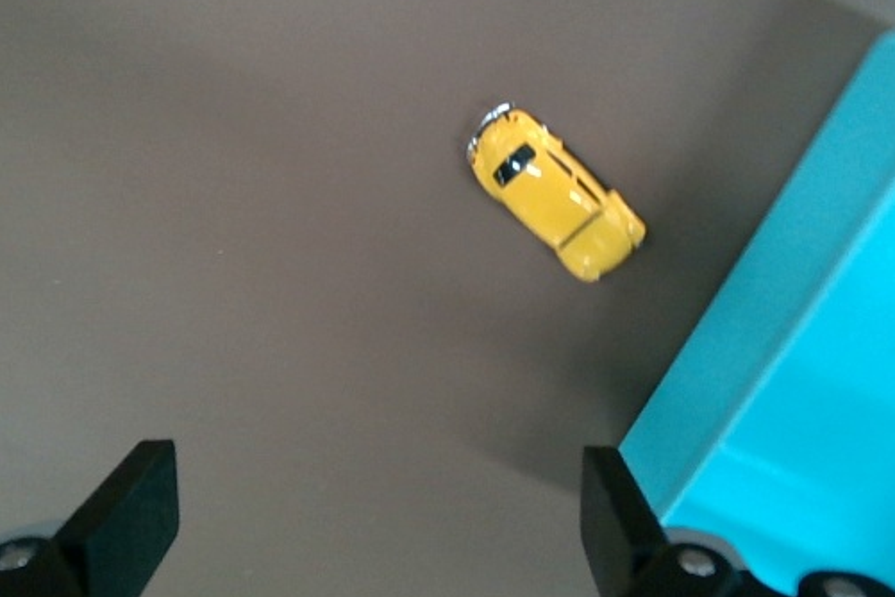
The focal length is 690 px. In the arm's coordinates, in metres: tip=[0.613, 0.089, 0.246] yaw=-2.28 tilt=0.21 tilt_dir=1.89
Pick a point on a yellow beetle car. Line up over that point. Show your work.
Yellow beetle car: pixel (520, 161)
Where the gripper would land: (454, 187)
Gap right in the image ≈ 0.036 m
Gap up in the image ≈ 0.022 m
Image right, in the arm's axes = (cos(yaw), sin(yaw)) = (cos(-2.28), sin(-2.28)) = (-0.651, -0.759)
Image up, in the arm's axes = (-sin(yaw), cos(yaw)) = (0.759, -0.651)
Move = gap right × image right + gap up × image up = 0.036 × (-0.651, -0.759) + 0.022 × (0.759, -0.651) = (-0.007, -0.042) m
New position = tip + move = (0.613, 0.089) + (-0.007, -0.042) = (0.606, 0.047) m
Length of the move = √((-0.007)² + (-0.042)²) = 0.043 m
Already lined up (within 0.02 m)? 0.043 ≥ 0.02, so no
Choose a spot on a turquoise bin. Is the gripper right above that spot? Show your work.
Turquoise bin: pixel (817, 429)
Where the gripper would land: (454, 187)
Gap right in the image ≈ 0.225 m
Gap up in the image ≈ -0.151 m
Image right, in the arm's axes = (cos(yaw), sin(yaw)) = (cos(-2.28), sin(-2.28)) = (-0.651, -0.759)
Image up, in the arm's axes = (-sin(yaw), cos(yaw)) = (0.759, -0.651)
Move = gap right × image right + gap up × image up = 0.225 × (-0.651, -0.759) + (-0.151) × (0.759, -0.651) = (-0.261, -0.072) m
New position = tip + move = (0.613, 0.089) + (-0.261, -0.072) = (0.352, 0.017) m
Length of the move = √((-0.261)² + (-0.072)²) = 0.271 m
Lined up (within 0.02 m)? 0.271 ≥ 0.02, so no
